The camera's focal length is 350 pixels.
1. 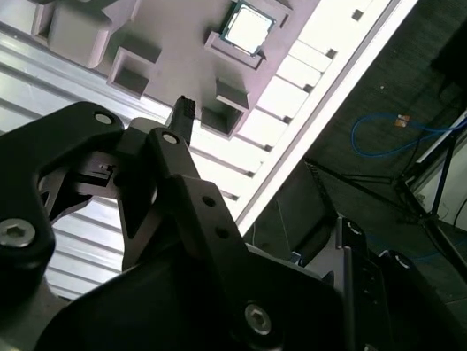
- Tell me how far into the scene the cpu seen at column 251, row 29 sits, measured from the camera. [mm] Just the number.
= 308
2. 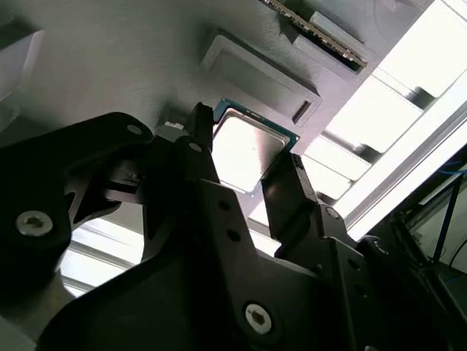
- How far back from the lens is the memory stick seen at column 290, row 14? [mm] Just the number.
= 130
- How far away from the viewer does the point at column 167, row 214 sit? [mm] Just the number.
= 99
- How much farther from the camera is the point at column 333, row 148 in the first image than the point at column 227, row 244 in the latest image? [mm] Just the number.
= 1331
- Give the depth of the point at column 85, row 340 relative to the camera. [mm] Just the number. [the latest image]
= 53
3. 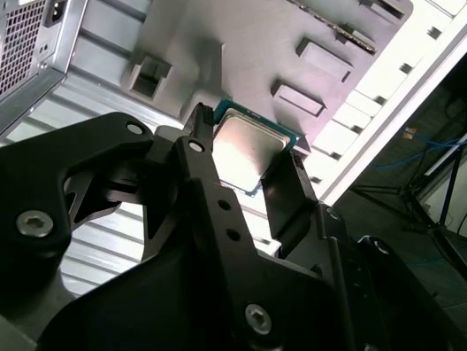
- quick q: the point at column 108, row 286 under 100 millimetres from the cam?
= yes
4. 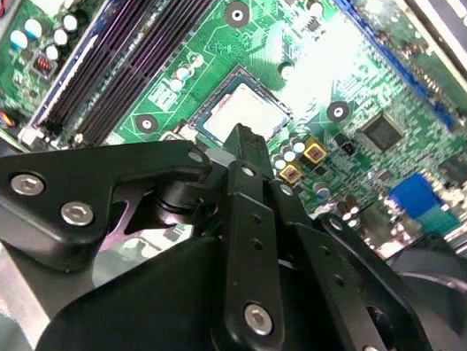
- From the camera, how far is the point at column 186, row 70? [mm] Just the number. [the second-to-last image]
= 350
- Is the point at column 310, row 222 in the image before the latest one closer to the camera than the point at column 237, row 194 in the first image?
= yes
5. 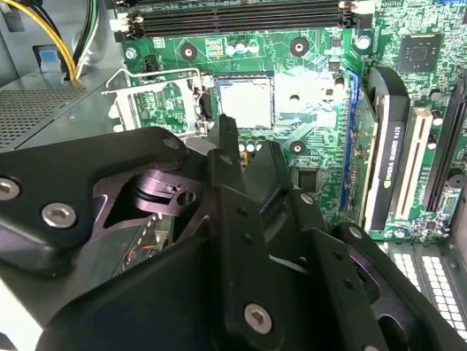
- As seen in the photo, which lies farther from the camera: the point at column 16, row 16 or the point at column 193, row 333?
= point at column 16, row 16
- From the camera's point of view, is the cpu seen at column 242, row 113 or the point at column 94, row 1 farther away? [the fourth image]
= cpu seen at column 242, row 113
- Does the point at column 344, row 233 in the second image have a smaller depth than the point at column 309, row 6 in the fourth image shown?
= yes
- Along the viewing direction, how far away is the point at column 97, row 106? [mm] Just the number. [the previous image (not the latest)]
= 183
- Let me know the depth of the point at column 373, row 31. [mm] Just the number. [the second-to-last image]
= 158
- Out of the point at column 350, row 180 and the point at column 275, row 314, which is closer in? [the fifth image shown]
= point at column 275, row 314
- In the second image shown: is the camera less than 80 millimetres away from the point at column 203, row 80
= no
